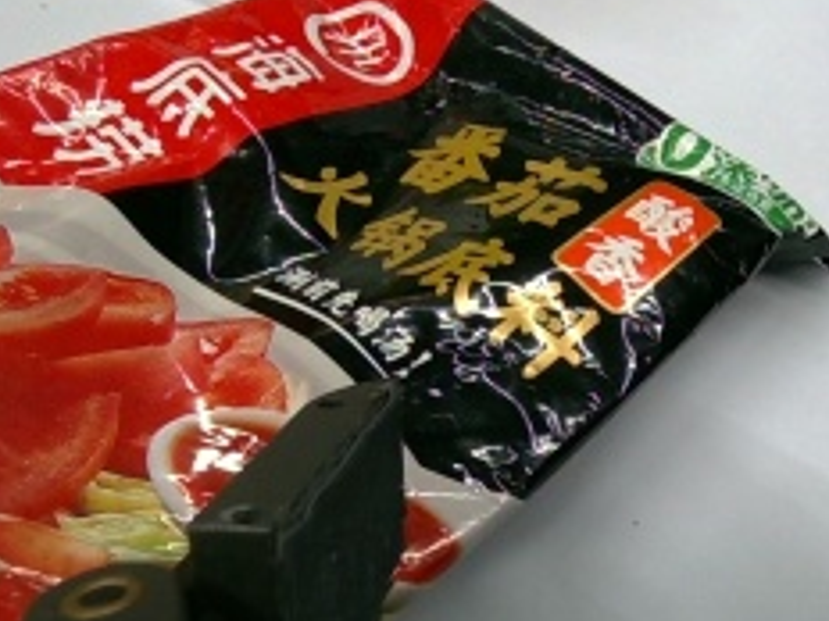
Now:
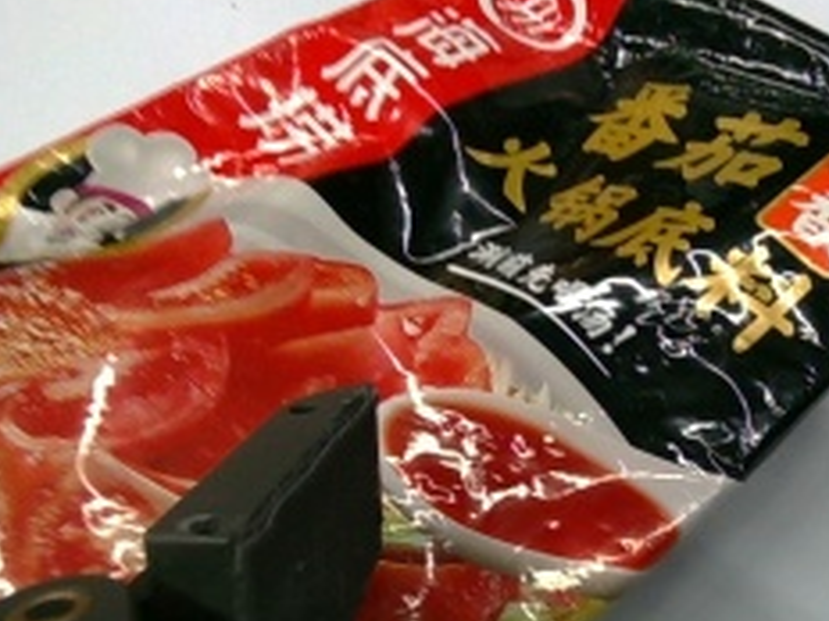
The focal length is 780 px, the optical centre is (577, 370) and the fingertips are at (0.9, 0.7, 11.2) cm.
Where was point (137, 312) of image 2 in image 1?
out of view
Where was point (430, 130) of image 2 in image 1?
[243, 152]
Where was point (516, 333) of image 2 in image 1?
[314, 355]
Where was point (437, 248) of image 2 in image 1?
[244, 269]
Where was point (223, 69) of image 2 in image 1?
[18, 72]
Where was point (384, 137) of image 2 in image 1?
[193, 156]
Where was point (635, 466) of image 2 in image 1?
[420, 484]
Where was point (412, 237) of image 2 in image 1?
[216, 257]
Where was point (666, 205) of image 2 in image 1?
[471, 239]
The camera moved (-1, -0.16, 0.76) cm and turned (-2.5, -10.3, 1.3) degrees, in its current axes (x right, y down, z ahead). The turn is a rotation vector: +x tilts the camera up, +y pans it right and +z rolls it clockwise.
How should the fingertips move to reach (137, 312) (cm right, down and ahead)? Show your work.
Same point in image 1: out of view, so can't triangulate
Estimated depth ~ 11.9 cm
Right of the camera = (x - centre x) * depth / focal length = (137 - 577) * 11.9 / 780 = -6.7 cm
Down from the camera = (y - centre y) * depth / focal length = (312 - 370) * 11.9 / 780 = -0.9 cm
Offset = (right, down, depth) - fingertips = (-6.7, -0.9, 11.9) - (0.9, 0.7, 11.2) = (-7.6, -1.6, 0.7) cm
Would closing now pinch that exact spot? no
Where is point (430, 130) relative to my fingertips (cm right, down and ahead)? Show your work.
Same point in image 1: (243, 152)
Lens distortion: small
Without the rotation = (243, 152) rotated by (2.5, 10.3, -1.3) degrees = (391, 134)
Parallax in x = 391 - 430 = -39 px
Pixels from centre = 391 - 577 = -186 px
Depth = (focal length * move right - pixels from centre * move ahead) / parallax = (780 * (-1) - (-186) * 0.76) / (-39) = (-780 - (-141.36)) / (-39) = -638.64 / (-39) = 16.4 cm
Right of the camera = (x - centre x) * depth / focal length = (430 - 577) * 16.4 / 780 = -3.1 cm
Down from the camera = (y - centre y) * depth / focal length = (130 - 370) * 16.4 / 780 = -5.0 cm
Offset = (right, down, depth) - fingertips = (-3.1, -5.0, 16.4) - (0.9, 0.7, 11.2) = (-4.0, -5.7, 5.2) cm
Would closing now pinch that exact spot? no
